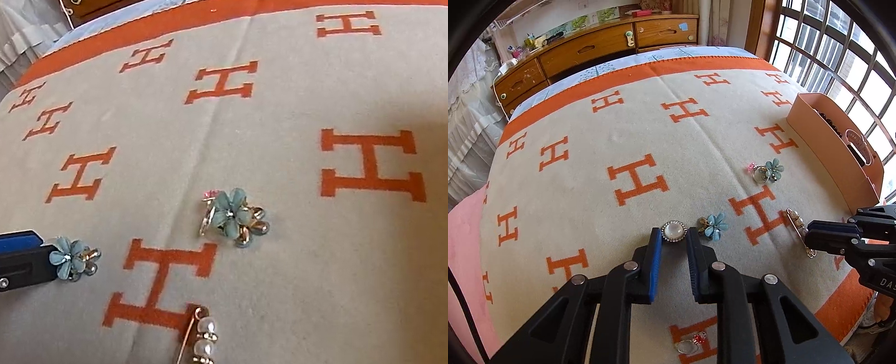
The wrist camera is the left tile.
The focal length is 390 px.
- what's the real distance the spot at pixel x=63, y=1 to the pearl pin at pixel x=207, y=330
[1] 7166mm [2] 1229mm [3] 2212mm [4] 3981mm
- [2]
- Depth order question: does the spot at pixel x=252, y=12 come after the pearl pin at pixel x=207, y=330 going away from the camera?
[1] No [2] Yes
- [2]
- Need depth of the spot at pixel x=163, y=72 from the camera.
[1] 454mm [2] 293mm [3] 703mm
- [2]
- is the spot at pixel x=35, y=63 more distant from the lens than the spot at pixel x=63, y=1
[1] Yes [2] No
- [2]
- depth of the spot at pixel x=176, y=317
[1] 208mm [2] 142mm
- [2]
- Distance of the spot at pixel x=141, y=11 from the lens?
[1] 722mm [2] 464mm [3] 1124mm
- [2]
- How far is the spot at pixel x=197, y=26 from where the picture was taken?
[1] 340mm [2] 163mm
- [1]
